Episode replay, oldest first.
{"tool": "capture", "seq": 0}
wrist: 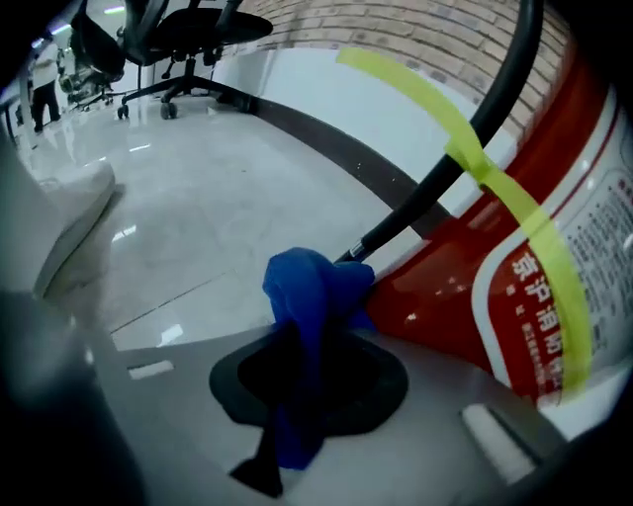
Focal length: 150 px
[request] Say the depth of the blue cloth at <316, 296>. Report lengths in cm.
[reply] 9.4
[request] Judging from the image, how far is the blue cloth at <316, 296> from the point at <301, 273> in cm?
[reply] 1.8
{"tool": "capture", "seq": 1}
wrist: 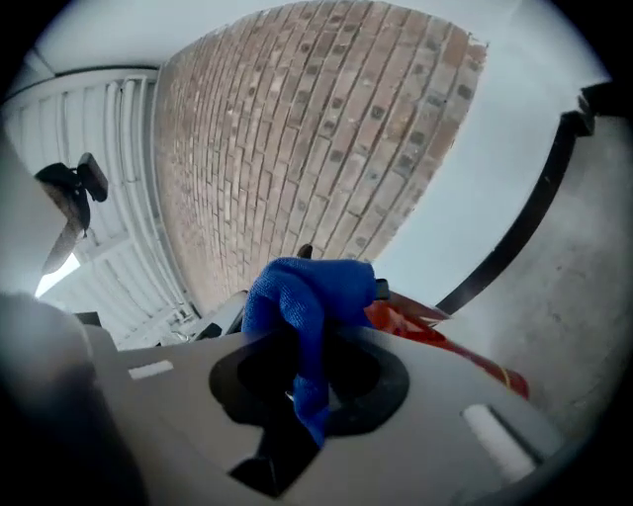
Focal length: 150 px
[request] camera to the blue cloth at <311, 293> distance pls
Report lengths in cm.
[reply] 9.6
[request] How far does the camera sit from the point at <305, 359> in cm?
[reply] 8.8
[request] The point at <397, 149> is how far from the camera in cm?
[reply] 31.1
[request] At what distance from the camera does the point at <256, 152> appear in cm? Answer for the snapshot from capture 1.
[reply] 48.1
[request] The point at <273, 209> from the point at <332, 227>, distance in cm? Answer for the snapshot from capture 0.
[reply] 8.9
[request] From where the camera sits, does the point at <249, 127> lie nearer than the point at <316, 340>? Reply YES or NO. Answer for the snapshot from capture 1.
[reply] NO
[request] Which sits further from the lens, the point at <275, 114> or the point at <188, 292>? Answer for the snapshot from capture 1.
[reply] point at <188, 292>
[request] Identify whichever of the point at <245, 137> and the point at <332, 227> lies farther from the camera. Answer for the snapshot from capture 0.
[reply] point at <245, 137>
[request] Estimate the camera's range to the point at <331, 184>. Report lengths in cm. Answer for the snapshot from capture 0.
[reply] 31.1
